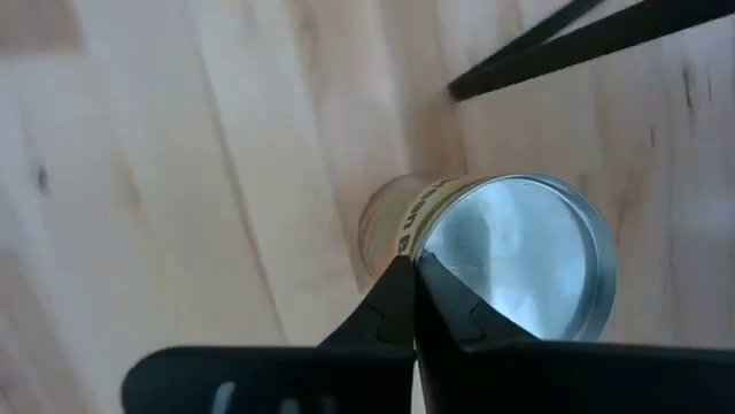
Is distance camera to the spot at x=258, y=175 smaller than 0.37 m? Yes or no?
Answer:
yes
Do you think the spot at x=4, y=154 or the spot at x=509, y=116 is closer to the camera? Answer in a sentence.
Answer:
Weighing the spot at x=4, y=154 against the spot at x=509, y=116 for camera distance, the nearer is the spot at x=4, y=154.
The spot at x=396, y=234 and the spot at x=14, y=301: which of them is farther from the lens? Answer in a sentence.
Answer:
Of the spot at x=396, y=234 and the spot at x=14, y=301, the camera is farther from the spot at x=14, y=301.
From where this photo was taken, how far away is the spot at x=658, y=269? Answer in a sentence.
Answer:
Relative to the camera, the spot at x=658, y=269 sits at a depth of 0.230 m.
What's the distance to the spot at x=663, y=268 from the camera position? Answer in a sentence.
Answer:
The camera sees the spot at x=663, y=268 at a depth of 0.231 m.
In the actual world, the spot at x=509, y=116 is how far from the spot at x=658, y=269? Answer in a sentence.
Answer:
Measured point to point, the spot at x=509, y=116 and the spot at x=658, y=269 are 0.139 m apart.
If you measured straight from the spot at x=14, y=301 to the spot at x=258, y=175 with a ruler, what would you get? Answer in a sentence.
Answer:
Between the spot at x=14, y=301 and the spot at x=258, y=175, the distance is 0.112 m.
